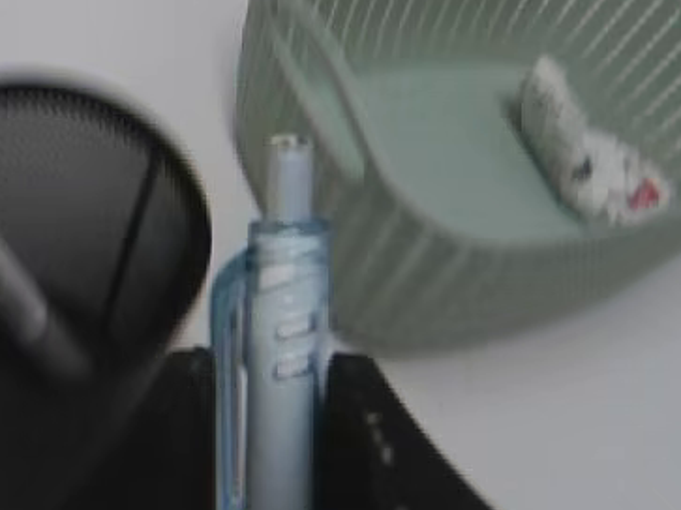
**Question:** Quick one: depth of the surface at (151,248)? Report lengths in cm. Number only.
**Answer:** 25.8

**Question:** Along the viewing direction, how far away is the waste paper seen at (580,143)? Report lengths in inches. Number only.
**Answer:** 17.9

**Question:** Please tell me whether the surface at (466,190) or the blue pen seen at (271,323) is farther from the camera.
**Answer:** surface at (466,190)

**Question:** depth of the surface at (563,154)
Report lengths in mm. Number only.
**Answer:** 457

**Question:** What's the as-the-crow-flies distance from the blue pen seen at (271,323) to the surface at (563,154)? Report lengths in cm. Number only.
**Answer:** 36.7

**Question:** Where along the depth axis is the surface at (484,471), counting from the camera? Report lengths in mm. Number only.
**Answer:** 356

